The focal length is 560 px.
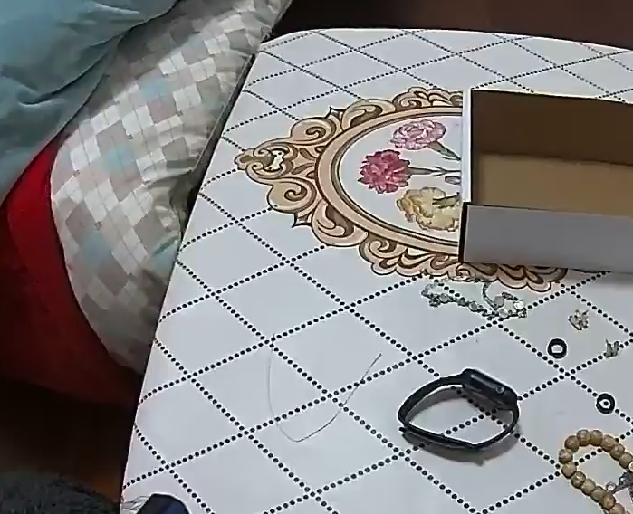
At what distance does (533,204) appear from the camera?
16.55 inches

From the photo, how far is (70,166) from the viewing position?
478 millimetres

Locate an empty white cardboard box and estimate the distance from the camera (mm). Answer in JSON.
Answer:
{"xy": [580, 184], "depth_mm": 424}

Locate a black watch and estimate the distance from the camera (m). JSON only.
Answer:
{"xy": [458, 419], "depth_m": 0.341}

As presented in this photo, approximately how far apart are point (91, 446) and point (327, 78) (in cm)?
70.7

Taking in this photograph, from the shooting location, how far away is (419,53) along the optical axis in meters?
0.550

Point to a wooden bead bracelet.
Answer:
(609, 491)

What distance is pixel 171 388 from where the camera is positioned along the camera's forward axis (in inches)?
15.35

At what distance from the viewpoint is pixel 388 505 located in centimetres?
31.9

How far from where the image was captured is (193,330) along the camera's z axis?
0.412 meters

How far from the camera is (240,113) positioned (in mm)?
538

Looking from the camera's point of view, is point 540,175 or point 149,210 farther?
point 149,210

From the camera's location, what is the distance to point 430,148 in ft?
1.549

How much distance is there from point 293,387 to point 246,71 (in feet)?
1.268

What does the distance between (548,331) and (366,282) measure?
0.449 feet

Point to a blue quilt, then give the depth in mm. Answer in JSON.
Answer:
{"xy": [4, 39], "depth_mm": 429}

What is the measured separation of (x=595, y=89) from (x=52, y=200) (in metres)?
0.528

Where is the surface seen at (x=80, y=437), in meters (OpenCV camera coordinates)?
(-0.424, 0.294, 0.873)

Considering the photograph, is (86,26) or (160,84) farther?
(160,84)

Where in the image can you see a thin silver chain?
[474,301]

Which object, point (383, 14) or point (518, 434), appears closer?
point (518, 434)

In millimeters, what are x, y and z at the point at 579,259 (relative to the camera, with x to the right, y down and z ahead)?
(189, -2, 372)
